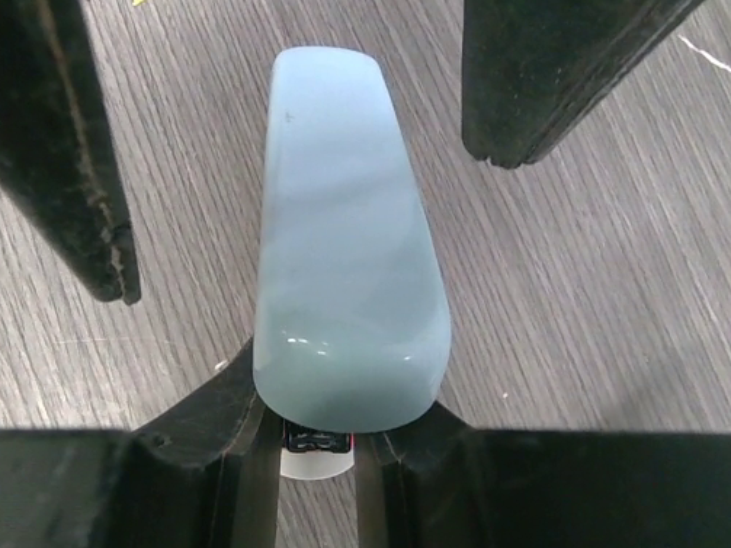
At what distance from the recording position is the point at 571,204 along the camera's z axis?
19.0 cm

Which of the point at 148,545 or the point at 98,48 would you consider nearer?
the point at 148,545

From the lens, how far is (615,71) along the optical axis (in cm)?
8.1

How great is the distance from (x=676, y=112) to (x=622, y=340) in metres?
0.084

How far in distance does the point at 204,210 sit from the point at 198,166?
0.043 feet

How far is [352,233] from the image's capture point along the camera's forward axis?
9.2 cm

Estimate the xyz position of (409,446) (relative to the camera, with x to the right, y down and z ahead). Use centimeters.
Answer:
(0.6, 2.3, 7.5)

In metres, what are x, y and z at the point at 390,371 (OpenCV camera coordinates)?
(0.003, 0.013, 0.079)

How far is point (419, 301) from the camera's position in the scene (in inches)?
3.28

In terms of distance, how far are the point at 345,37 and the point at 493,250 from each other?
82mm

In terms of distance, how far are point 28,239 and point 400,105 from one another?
11.6 centimetres

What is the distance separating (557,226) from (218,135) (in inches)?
4.34

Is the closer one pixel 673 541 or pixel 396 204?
pixel 673 541

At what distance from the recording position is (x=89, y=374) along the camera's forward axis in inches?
5.83

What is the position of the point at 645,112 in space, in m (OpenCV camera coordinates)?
(0.097, -0.056, 0.202)

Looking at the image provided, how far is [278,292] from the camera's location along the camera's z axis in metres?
0.083

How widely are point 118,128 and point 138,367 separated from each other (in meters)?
0.068

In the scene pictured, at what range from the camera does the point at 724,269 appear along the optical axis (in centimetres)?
20.0

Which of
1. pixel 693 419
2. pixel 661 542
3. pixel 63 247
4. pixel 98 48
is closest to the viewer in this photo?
pixel 661 542

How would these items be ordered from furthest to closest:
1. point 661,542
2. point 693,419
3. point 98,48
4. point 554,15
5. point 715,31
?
point 715,31 → point 693,419 → point 98,48 → point 554,15 → point 661,542

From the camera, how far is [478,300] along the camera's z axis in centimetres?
17.7

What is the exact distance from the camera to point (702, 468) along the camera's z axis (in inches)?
1.33

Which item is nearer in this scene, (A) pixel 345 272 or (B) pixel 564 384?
(A) pixel 345 272
